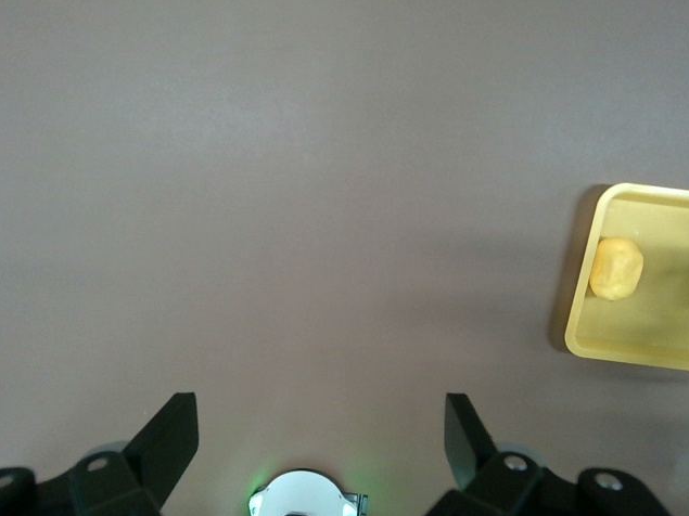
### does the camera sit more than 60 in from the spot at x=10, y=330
No.

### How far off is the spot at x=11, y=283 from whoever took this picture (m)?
0.68 m.

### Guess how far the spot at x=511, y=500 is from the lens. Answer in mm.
91 mm.

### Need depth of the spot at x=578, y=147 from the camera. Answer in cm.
59 cm.

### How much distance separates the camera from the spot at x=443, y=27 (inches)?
22 in.

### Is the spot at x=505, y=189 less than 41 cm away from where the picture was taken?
No.

